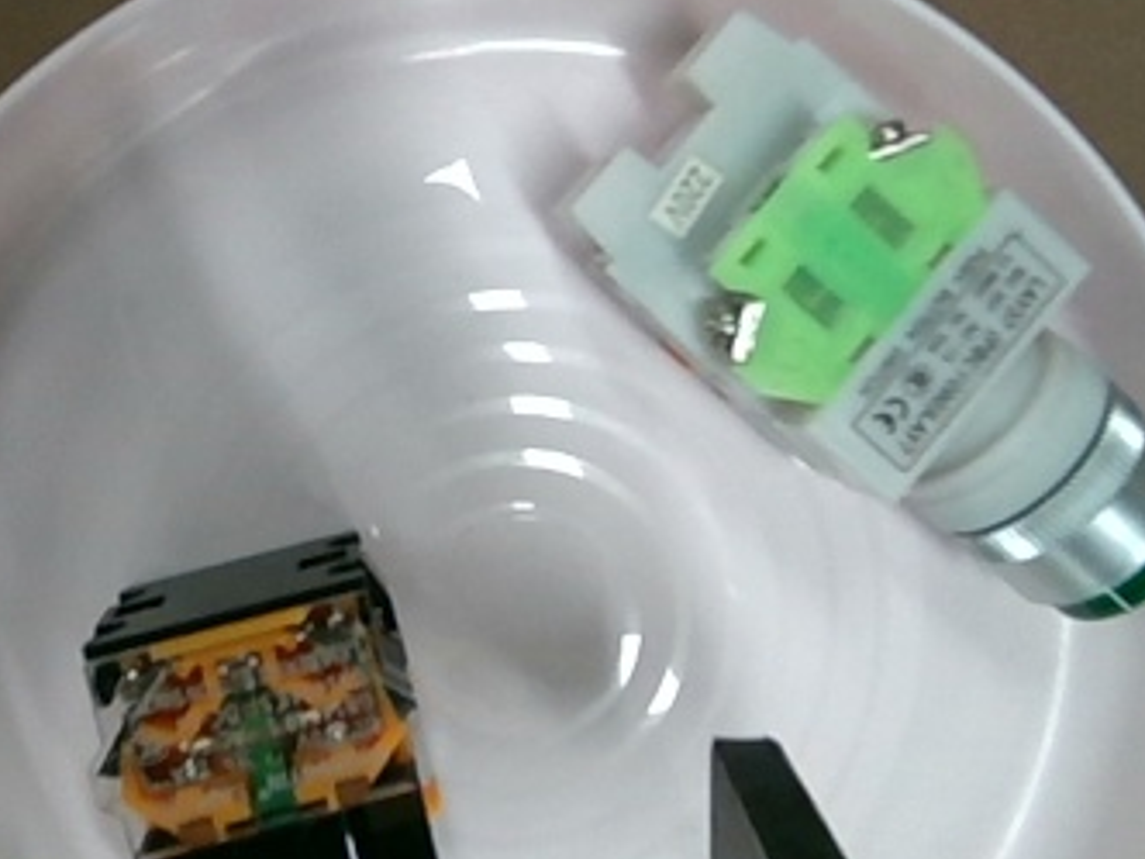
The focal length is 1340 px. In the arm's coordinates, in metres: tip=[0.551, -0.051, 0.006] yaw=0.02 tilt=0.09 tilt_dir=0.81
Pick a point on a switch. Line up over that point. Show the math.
Switch: at (888, 319)
Spot straight below the gripper: (316, 767)
Gap right in the picture ≈ 0.064 m
Gap up in the picture ≈ 0.056 m
Picture right, in the arm's axes = (cos(yaw), sin(yaw)) = (cos(0.02), sin(0.02)) = (1.000, 0.020)
Picture up, in the arm's axes = (-sin(yaw), cos(yaw)) = (-0.020, 1.000)
Move = gap right × picture right + gap up × picture up = 0.064 × (1.000, 0.020) + 0.056 × (-0.020, 1.000) = (0.063, 0.057) m
New position = tip + move = (0.551, -0.051) + (0.063, 0.057) = (0.614, 0.006) m
Length of the move = √(0.063² + 0.057²) = 0.085 m
Lined up to begin with (within 0.02 m)? 0.085 ≥ 0.02, so no
